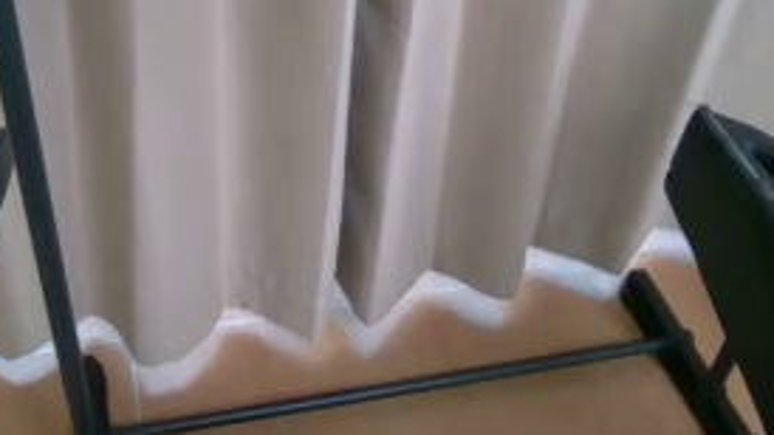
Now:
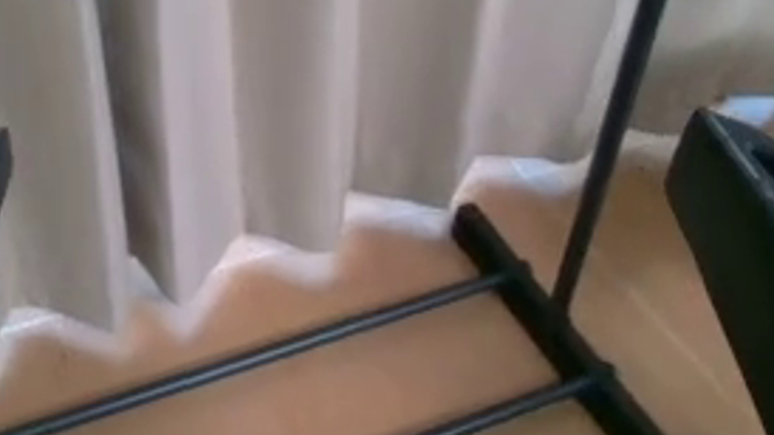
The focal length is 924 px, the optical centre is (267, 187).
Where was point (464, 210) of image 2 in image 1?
[635, 276]
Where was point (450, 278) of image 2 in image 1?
[615, 337]
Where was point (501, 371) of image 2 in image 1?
[652, 429]
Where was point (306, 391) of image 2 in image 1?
[473, 419]
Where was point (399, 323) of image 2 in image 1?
[563, 370]
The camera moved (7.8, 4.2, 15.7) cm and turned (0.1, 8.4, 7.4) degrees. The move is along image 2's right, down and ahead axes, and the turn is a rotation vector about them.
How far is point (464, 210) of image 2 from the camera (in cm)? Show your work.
Same point in image 1: (635, 276)
Lens distortion: small
Without the rotation = (635, 276) rotated by (-0.1, -8.4, -7.4) degrees = (494, 236)
Parallax in x = 494 − 464 = 30 px
Pixels from centre = 494 − 267 = 227 px
Depth = (focal length × move right − pixels from centre × move ahead) / parallax = (924 × 7.8 − 227 × 15.7) / 30 = (7207.2 − 3563.9) / 30 = 3643.3 / 30 = 121.4 cm
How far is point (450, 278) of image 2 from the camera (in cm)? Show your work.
Same point in image 1: (615, 337)
Lens distortion: small
Without the rotation = (615, 337) rotated by (-0.1, -8.4, -7.4) degrees = (483, 296)
Parallax in x = 483 − 450 = 33 px
Pixels from centre = 483 − 267 = 216 px
Depth = (focal length × move right − pixels from centre × move ahead) / parallax = (924 × 7.8 − 216 × 15.7) / 33 = (7207.2 − 3391.2) / 33 = 3816 / 33 = 115.6 cm
